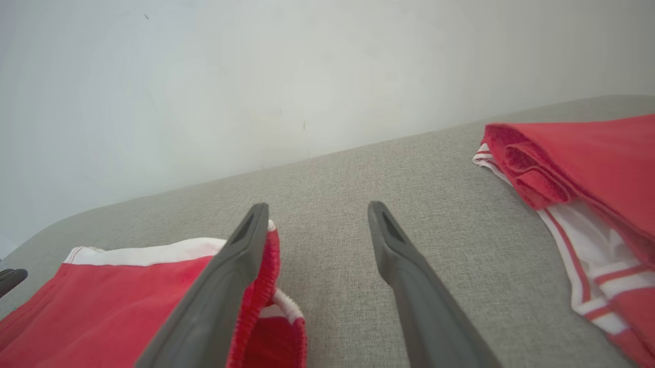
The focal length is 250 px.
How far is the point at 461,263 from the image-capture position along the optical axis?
15.6 cm

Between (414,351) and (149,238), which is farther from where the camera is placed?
(149,238)

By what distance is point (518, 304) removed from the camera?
0.13 metres

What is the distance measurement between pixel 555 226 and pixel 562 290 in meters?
0.04

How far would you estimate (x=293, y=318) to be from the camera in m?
0.15

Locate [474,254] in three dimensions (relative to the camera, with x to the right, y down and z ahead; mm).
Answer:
(93, 33, 158)

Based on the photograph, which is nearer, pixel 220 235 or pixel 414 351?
pixel 414 351

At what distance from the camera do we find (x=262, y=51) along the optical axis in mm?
413

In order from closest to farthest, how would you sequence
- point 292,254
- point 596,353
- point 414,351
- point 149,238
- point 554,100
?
point 414,351 → point 596,353 → point 292,254 → point 149,238 → point 554,100

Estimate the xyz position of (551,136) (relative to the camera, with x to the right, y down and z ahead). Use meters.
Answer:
(0.156, -0.046, 0.170)

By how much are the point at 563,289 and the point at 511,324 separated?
0.04 m

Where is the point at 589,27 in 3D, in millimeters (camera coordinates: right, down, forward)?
(393, -262, 347)

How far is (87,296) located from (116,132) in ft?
1.40

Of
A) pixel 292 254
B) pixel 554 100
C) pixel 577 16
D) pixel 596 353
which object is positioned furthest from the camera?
pixel 554 100

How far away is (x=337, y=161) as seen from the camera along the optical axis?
32.7cm

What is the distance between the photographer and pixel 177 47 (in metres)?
0.42

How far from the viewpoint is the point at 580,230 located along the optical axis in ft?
0.46

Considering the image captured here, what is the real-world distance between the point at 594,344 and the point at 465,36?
1.395ft

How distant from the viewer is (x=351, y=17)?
0.37 metres

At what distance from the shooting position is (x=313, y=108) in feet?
1.51

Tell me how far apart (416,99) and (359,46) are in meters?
0.13

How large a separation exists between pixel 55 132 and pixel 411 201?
0.77 metres

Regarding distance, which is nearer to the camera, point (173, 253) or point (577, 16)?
point (173, 253)
